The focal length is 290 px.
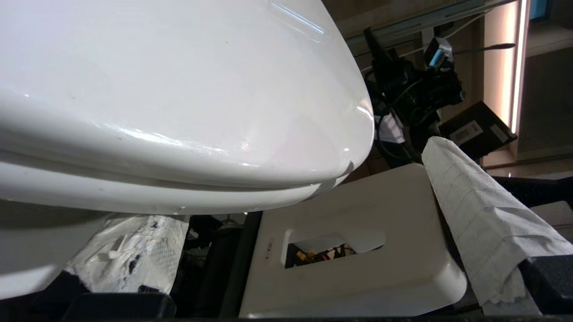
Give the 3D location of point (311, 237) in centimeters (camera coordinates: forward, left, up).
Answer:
(37.8, -3.6, -9.5)

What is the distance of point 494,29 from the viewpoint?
4.091 feet

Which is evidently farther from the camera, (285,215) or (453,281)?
(285,215)

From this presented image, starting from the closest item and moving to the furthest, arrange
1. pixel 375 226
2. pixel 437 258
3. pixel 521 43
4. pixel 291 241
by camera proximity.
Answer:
pixel 437 258 < pixel 375 226 < pixel 291 241 < pixel 521 43

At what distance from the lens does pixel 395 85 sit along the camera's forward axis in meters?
0.535

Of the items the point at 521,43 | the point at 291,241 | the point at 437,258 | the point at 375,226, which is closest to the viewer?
the point at 437,258

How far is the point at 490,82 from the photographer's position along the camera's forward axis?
55.68 inches

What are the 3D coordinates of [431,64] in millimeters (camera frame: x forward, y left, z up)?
(500, -257, 173)

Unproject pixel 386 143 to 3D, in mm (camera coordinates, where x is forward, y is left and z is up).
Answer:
(597, -213, 43)

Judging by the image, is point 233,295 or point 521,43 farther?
point 521,43

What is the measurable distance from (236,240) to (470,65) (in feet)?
4.717

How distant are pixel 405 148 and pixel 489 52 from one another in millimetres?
1095

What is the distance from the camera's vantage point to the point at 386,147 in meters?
0.604

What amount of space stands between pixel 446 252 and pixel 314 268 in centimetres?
14.1

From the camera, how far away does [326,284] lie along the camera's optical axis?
1.032 ft

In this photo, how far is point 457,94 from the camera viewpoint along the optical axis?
51.0cm

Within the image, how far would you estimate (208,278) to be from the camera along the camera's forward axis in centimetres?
46.3

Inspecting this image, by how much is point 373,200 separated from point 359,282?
9.8 centimetres

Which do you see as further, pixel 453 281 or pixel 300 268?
pixel 300 268

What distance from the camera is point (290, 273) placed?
35.3cm

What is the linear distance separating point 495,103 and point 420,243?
5.276 feet

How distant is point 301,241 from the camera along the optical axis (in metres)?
0.387

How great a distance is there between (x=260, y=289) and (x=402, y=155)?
1.366ft
